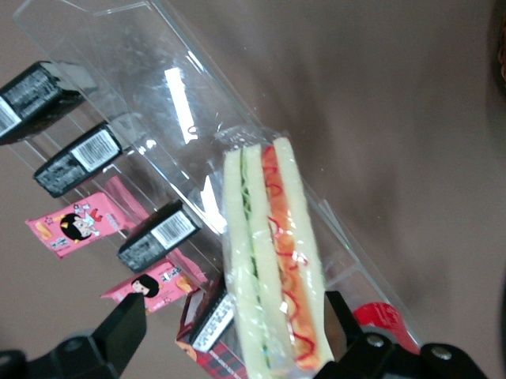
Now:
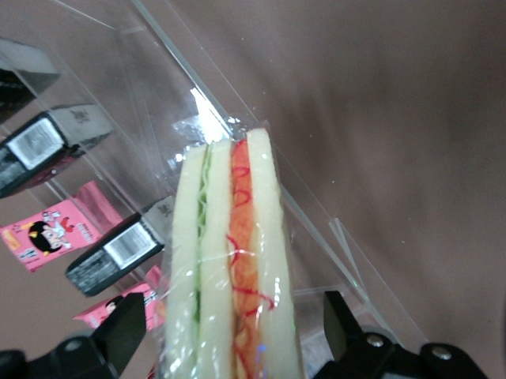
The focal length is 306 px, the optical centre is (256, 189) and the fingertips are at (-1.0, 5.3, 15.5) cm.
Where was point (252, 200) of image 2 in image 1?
[284, 191]
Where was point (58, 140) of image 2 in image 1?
[115, 147]
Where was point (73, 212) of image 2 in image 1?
[102, 203]
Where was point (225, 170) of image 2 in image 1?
[259, 169]
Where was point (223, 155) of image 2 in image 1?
[255, 157]
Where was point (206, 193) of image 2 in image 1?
[247, 188]
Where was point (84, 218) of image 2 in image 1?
[113, 208]
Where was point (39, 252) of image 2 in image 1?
[70, 240]
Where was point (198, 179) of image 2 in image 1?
[239, 177]
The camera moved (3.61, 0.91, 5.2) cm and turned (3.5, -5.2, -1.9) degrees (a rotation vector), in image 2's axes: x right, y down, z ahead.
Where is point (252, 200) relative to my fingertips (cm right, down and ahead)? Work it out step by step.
Same point in image 1: (284, 191)
Lens distortion: small
Without the rotation = (284, 191) rotated by (-3.5, 5.2, 1.9) degrees = (312, 211)
Shift in x = 312 − 252 = 60 px
Pixels from centre = 312 − 256 = 56 px
Depth = (focal length × move right − pixels from centre × move ahead) ÷ shift = (306 × 3.61 − 56 × 5.2) ÷ 60 = (1104.66 − 291.2) ÷ 60 = 813.46 ÷ 60 = 13.6 cm
Right of the camera = (x − centre x) × depth ÷ focal length = (252 − 256) × 13.6 ÷ 306 = -0.2 cm
Down from the camera = (y − centre y) × depth ÷ focal length = (200 − 189) × 13.6 ÷ 306 = 0.5 cm
Offset = (right, down, depth) − fingertips = (-0.2, 0.5, 13.6) − (-1.0, 5.3, 15.5) = (0.8, -4.8, -1.9) cm
Between the fingers? no
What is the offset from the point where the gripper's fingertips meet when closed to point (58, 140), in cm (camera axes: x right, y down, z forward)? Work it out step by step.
Same point in image 1: (115, 147)
Lens distortion: small
Without the rotation = (115, 147) rotated by (-3.5, 5.2, 1.9) degrees = (149, 163)
Shift in x = 149 − 58 = 91 px
Pixels from centre = 149 − 256 = -107 px
Depth = (focal length × move right − pixels from centre × move ahead) ÷ shift = (306 × 3.61 − (-107) × 5.2) ÷ 91 = (1104.66 − (-556.4)) ÷ 91 = 1661.06 ÷ 91 = 18.3 cm
Right of the camera ≈ -12.0 cm
Down from the camera ≈ -3.0 cm
Offset = (right, down, depth) − fingertips = (-12.0, -3.0, 18.3) − (-1.0, 5.3, 15.5) = (-11.0, -8.3, 2.8) cm
Between the fingers? no
